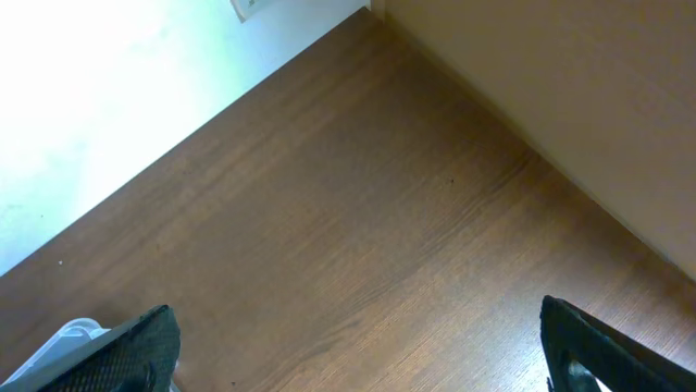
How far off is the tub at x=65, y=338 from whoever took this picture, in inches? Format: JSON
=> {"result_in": 15.2}
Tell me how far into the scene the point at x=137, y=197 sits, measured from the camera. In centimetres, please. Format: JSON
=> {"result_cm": 58.6}
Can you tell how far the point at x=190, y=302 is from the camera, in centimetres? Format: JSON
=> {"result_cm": 52.2}
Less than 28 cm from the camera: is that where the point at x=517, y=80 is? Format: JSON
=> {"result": false}
